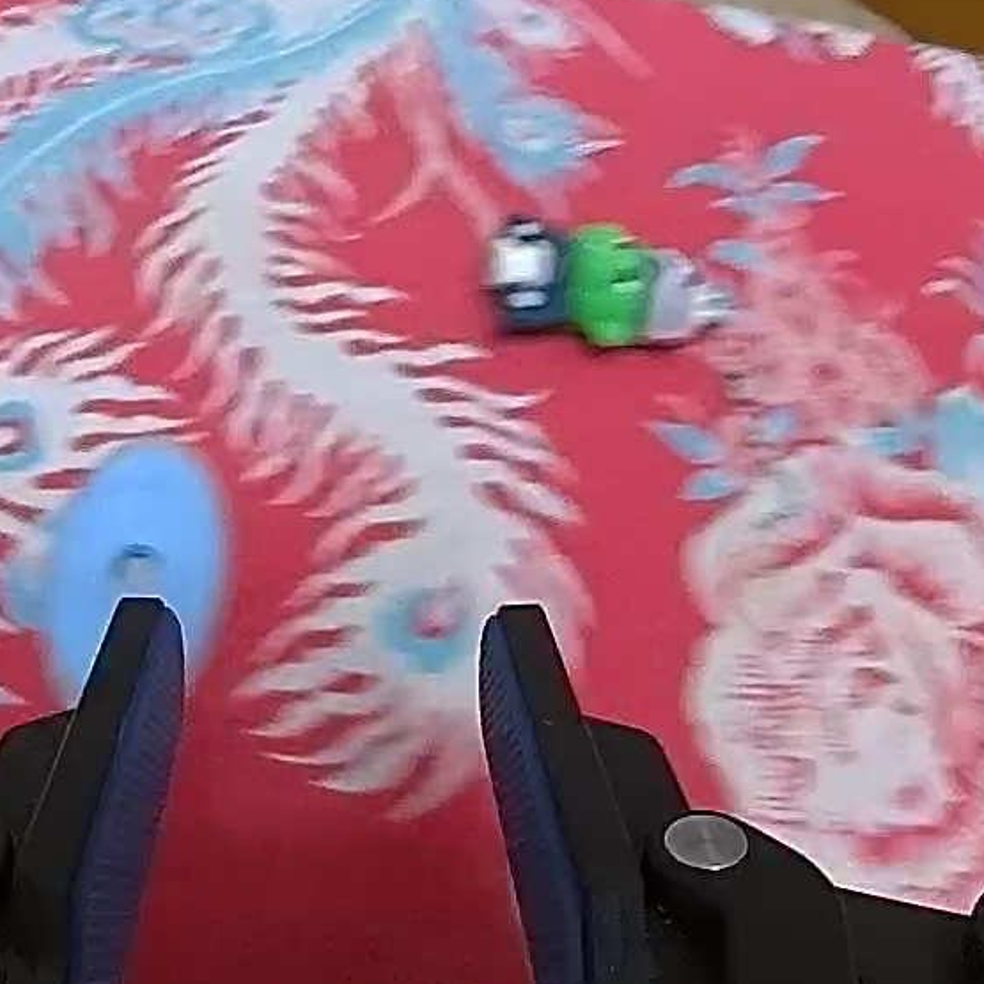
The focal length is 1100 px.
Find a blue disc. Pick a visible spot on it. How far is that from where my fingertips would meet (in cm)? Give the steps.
Where the fingertips would meet: at (341, 636), depth: about 13.1 cm
Blue disc: at (144, 525), depth: about 18.3 cm
Forward = object depth - fingertip depth = 18.3 - 13.1 = 5.2 cm
Right of the fingertips: about -3.4 cm
Down from the fingertips: about -0.5 cm
Distance = sqrt(forward^2 + right^2 + down^2) = sqrt(5.2^2 + (-3.4)^2 + (-0.5)^2) = 6.2 cm
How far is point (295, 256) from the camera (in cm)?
22.9
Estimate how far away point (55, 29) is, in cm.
26.2
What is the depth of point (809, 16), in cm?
135.8
